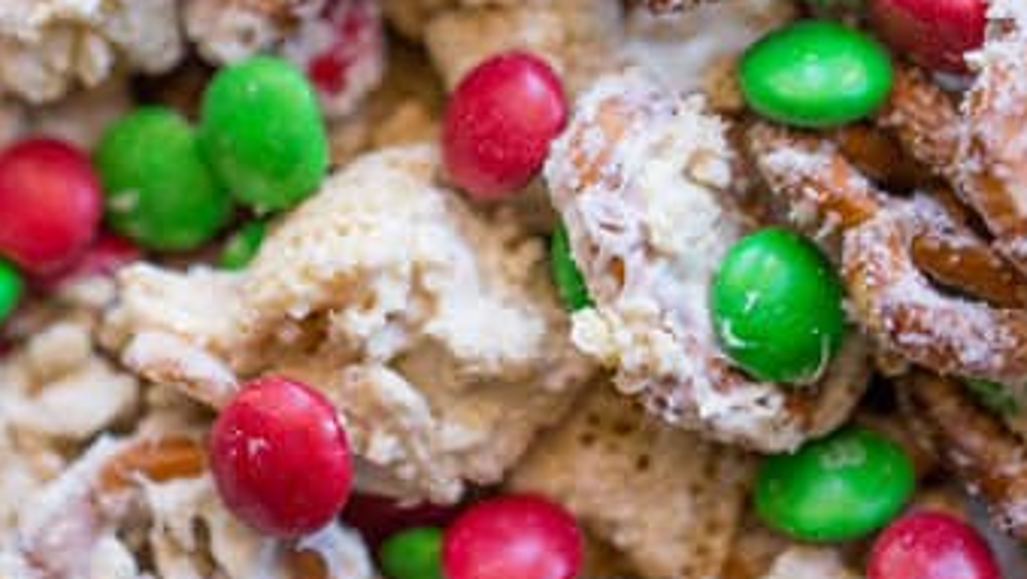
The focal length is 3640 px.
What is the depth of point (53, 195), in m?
0.328
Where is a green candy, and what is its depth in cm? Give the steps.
Position in the image: (834, 486)
Edge pixels: (755, 504), (910, 471)
Span in pixels = √((910 - 755)² + (504 - 471)²) = 158 px
Physical span ≈ 1.4 cm
Depth = focal length × physical span / span in pixels = 3640 × 1.4 / 158 = 32.3 cm
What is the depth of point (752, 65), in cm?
31.5
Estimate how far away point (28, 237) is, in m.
0.329
